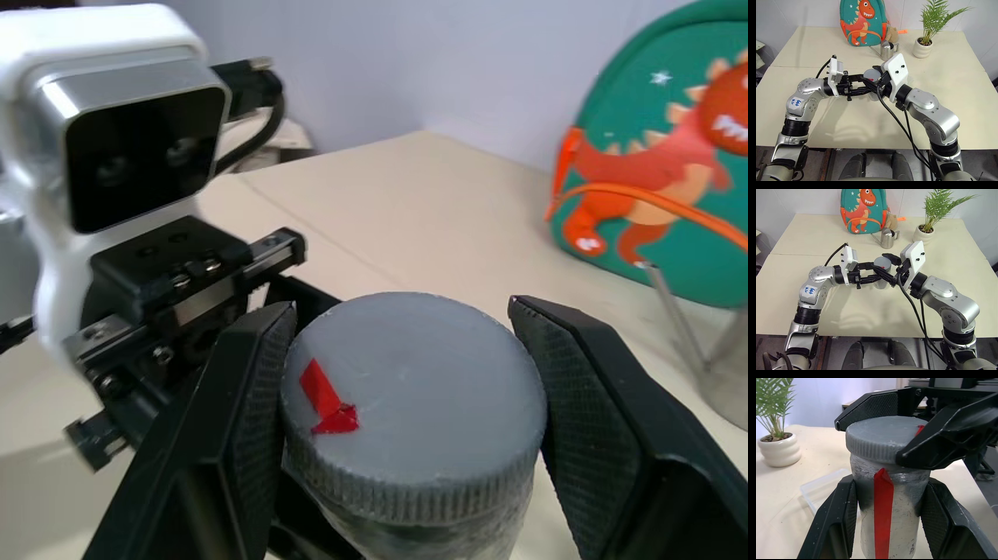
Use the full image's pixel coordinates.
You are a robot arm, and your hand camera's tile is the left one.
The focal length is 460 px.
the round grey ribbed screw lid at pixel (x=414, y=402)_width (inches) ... 1.7
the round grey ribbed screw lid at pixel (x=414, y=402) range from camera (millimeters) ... 77
